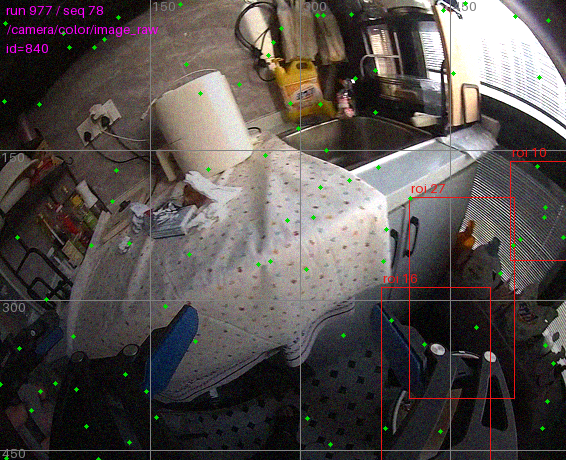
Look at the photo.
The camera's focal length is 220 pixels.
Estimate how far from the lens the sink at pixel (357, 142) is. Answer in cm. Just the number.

62.9

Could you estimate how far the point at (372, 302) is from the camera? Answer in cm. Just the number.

56.1

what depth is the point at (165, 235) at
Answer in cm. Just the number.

39.7

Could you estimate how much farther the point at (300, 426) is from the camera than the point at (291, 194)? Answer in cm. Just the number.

41.2

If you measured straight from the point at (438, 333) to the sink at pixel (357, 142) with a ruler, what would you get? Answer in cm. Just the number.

97.6

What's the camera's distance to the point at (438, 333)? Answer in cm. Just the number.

81.7

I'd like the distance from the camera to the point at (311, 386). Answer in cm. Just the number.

90.2

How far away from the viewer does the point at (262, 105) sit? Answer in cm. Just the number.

66.8

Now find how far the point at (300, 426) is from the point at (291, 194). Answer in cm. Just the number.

105.0

